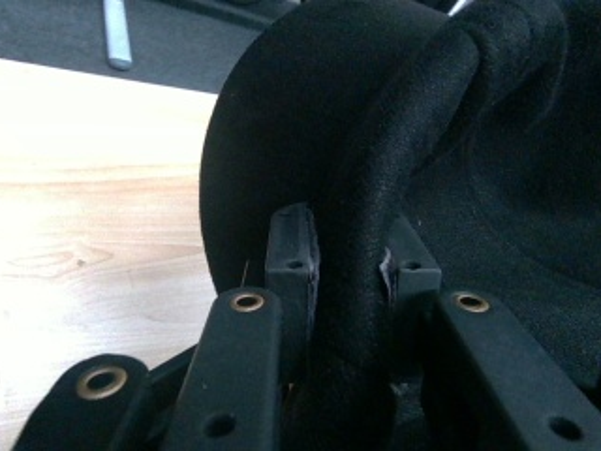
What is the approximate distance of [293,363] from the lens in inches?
3.17

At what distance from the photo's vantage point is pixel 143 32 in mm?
1392

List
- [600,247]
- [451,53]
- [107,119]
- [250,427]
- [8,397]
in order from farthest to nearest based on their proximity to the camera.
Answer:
[107,119] > [8,397] > [600,247] > [451,53] > [250,427]

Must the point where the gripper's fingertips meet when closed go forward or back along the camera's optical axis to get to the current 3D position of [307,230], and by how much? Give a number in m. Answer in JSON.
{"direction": "back", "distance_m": 0.021}

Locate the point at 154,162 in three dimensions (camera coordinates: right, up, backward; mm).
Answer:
(-127, 55, -354)

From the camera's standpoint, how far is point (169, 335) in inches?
10.86

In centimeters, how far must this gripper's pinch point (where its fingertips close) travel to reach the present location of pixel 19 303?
22.4

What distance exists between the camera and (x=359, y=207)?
8.3cm

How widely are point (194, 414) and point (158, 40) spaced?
158.5cm

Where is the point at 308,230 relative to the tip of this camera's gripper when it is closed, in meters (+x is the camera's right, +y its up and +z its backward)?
(-0.007, 0.006, 0.021)

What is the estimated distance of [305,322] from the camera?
0.079 meters

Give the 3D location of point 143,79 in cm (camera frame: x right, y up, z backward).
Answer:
(-48.8, 45.3, -126.0)

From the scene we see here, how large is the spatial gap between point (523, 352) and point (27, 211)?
12.22 inches

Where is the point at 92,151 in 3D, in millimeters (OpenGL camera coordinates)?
(-169, 61, -330)

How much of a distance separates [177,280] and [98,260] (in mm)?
56

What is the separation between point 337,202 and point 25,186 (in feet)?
0.938

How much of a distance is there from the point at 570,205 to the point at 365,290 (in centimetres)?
13.6

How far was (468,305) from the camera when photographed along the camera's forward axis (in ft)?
0.243

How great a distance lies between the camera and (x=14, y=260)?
255 millimetres

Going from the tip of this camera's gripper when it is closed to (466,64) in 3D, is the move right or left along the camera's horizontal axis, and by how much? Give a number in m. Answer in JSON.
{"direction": "right", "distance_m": 0.030}

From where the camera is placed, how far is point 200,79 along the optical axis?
138.7 cm

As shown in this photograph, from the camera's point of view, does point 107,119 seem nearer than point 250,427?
No

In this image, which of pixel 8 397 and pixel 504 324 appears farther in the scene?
pixel 8 397

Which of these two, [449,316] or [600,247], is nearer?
[449,316]

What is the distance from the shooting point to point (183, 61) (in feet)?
4.609

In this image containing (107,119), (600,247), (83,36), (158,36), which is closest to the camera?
(600,247)
